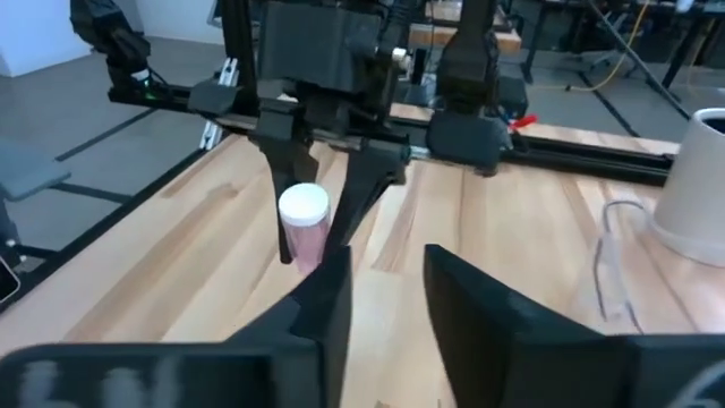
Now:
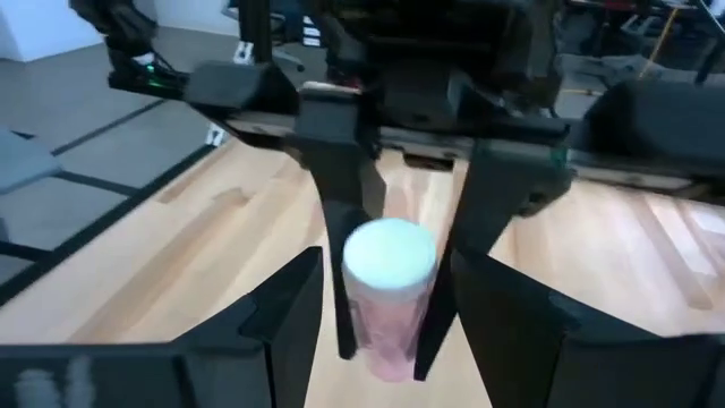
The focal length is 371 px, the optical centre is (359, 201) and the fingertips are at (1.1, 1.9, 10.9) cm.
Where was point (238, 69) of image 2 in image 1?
[223, 89]
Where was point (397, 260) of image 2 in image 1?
[308, 205]
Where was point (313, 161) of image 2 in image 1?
[266, 148]
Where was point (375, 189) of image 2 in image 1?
[306, 164]
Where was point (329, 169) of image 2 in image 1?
[276, 153]
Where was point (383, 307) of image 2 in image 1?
[303, 232]
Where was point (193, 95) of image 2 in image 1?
[191, 106]
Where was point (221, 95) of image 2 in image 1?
[211, 106]
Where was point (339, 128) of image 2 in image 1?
[282, 129]
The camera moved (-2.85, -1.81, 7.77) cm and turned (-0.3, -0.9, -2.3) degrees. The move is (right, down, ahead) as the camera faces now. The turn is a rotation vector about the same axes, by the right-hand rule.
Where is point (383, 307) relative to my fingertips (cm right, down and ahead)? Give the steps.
Match in image 1: (303, 232)
Lens distortion: small
Without the rotation = (303, 232) rotated by (0.3, 0.9, 2.3) degrees = (308, 228)
Shift in y = 228 - 307 = -79 px
Pixels from centre = 228 - 201 = 27 px
Depth = (focal length * move down - pixels from centre * move ahead) / shift = (371 * (-1.81) - 27 * 7.77) / (-79) = (-671.51 - 209.79) / (-79) = -881.3 / (-79) = 11.2 cm
Right of the camera = (x - centre x) * depth / focal length = (383 - 359) * 11.2 / 371 = 0.7 cm
Down from the camera = (y - centre y) * depth / focal length = (307 - 201) * 11.2 / 371 = 3.2 cm
Offset = (right, down, depth) - fingertips = (0.7, 3.2, 11.2) - (1.1, 1.9, 10.9) = (-0.4, 1.3, 0.3) cm
Between the fingers? maybe
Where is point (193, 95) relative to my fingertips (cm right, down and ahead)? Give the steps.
Match in image 1: (191, 106)
Lens distortion: small, but the shift is too small to rely on once the turn is undone
Depth ≈ 13.1 cm
Right of the camera = (x - centre x) * depth / focal length = (193 - 359) * 13.1 / 371 = -5.9 cm
Down from the camera = (y - centre y) * depth / focal length = (95 - 201) * 13.1 / 371 = -3.7 cm
Offset = (right, down, depth) - fingertips = (-5.9, -3.7, 13.1) - (1.1, 1.9, 10.9) = (-7.0, -5.6, 2.2) cm
Between the fingers? no
